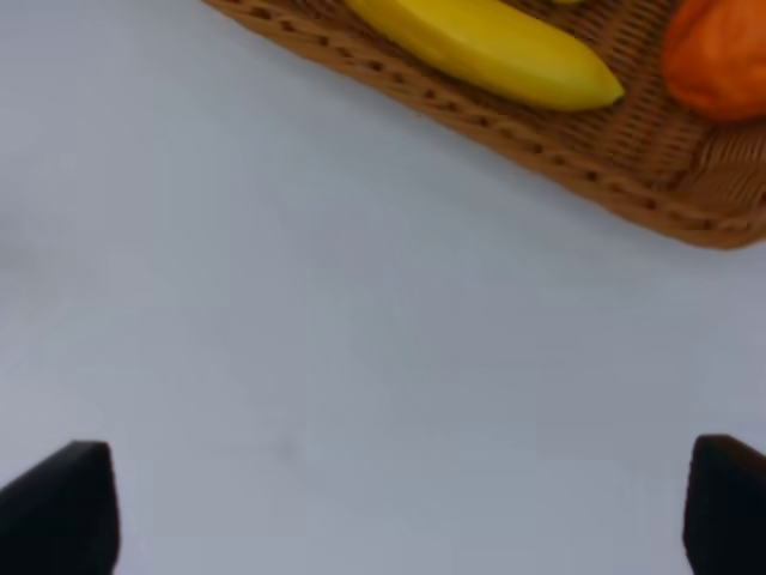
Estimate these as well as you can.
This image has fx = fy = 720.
Aim at the banana seen at (482,42) image vertical direction = up
the banana seen at (482,42) ahead of fingertips along the tool axis = 246 mm
the banana seen at (482,42) horizontal side vs hand = right
